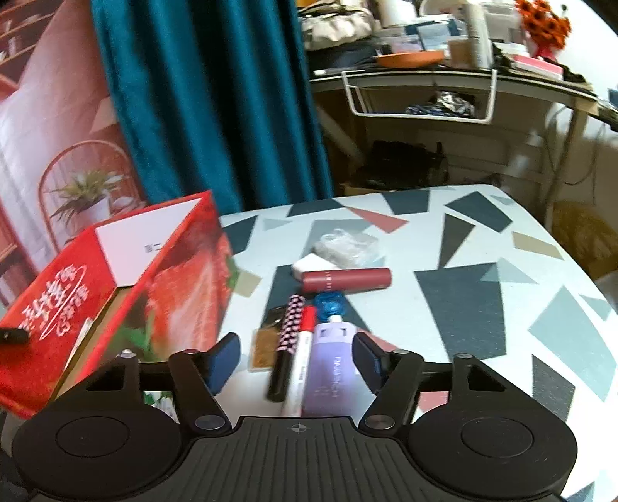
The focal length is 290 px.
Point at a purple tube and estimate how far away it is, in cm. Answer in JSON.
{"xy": [332, 371], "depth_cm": 22.9}
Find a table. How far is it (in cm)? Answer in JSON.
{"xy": [483, 294], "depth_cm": 27.9}
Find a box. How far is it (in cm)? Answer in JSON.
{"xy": [116, 294], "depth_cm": 41.2}
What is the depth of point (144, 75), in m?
0.423
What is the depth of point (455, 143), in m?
0.913
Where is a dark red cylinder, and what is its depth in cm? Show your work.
Location: (346, 280)
Opposite edges: (302, 282), (391, 278)
Apparent size = sqrt((391 - 302)^2 + (282 - 278)^2) = 89 px
True size ≈ 10.0 cm
Distance from the camera = focal length * true size / apparent size = 290 * 10.0 / 89 = 32.6 cm
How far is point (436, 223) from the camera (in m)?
0.415
